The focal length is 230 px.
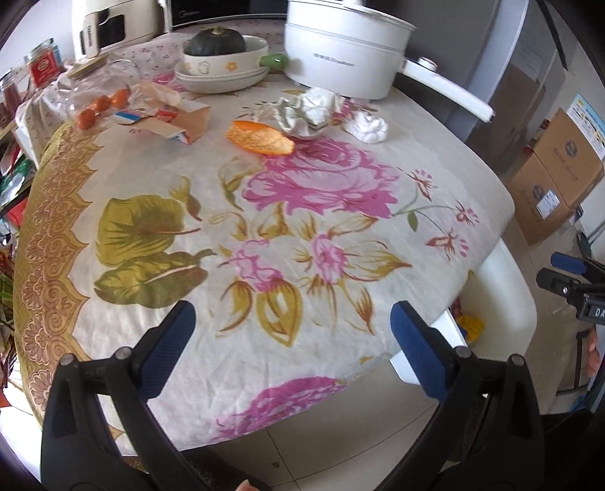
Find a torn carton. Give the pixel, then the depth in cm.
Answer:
[178,119], 27.6 cm

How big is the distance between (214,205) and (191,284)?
7.8cm

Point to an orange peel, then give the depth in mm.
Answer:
(261, 138), 238 mm

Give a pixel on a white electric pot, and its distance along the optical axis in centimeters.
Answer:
[348,57], 26.6 centimeters

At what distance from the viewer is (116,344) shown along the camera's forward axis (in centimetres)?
13.1

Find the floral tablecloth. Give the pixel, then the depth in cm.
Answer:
(303, 234), 20.1 cm

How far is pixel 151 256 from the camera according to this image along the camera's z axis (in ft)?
0.571

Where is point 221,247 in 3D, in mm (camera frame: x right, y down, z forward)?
(-59, 8, 187)

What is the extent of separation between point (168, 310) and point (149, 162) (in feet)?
0.598

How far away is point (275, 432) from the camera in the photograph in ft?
1.107

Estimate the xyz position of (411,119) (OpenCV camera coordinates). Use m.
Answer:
(0.220, -0.218, 0.349)

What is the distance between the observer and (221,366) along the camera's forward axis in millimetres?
139

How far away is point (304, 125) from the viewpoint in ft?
0.782

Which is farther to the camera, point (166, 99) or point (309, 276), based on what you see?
point (166, 99)

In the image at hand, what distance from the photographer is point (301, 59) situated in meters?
0.299

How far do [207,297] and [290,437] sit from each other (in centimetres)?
39.4

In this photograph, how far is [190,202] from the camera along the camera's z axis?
0.207 meters

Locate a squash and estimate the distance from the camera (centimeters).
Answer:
[223,50], 26.3 centimeters

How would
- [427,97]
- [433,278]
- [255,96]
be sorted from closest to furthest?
[433,278]
[255,96]
[427,97]

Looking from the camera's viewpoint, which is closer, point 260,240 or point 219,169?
point 260,240

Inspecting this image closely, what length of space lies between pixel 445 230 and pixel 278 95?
31.8 centimetres

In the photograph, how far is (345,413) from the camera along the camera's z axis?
1.198ft

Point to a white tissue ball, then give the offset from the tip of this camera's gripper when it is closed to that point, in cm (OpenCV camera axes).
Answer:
[367, 127], offset (9.5, -17.5, 13.0)
